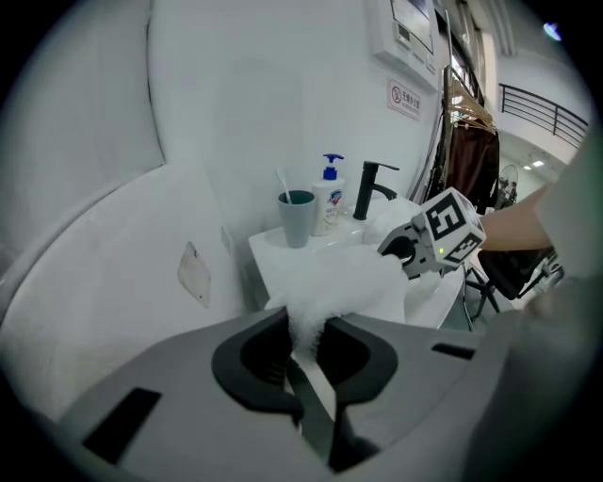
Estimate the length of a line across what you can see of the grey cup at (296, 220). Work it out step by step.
Real span ~ 13.1 cm
Edge pixels: (296, 190), (296, 247)
Span in pixels = 247 - 190 = 57 px
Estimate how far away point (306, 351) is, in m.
0.088
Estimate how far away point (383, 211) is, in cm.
47.7
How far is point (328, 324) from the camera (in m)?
0.076
